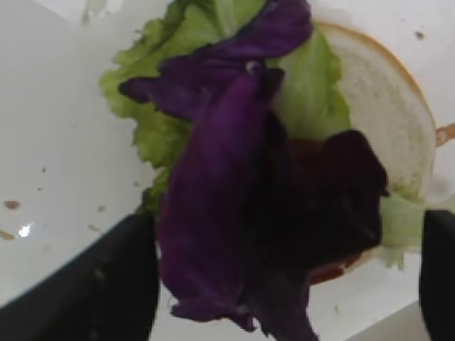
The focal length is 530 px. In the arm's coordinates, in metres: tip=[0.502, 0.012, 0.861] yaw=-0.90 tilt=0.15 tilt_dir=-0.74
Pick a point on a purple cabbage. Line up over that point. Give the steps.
Purple cabbage: at (242, 209)
Going straight down, the gripper lands at: (288, 241)
Gap right in the picture ≈ -0.009 m
Gap up in the picture ≈ 0.005 m
Picture right, in the arm's axes = (cos(yaw), sin(yaw)) = (cos(-0.90), sin(-0.90)) = (0.622, -0.783)
Picture up, in the arm's axes = (-sin(yaw), cos(yaw)) = (0.783, 0.622)
Move = gap right × picture right + gap up × picture up = -0.009 × (0.622, -0.783) + 0.005 × (0.783, 0.622) = (-0.002, 0.010) m
Target = tip + move = (0.502, 0.012) + (-0.002, 0.010) = (0.500, 0.022) m
Length of the move = √((-0.002)² + 0.010²) = 0.010 m
Already lined up (within 0.02 m)? 0.010 < 0.02, so yes
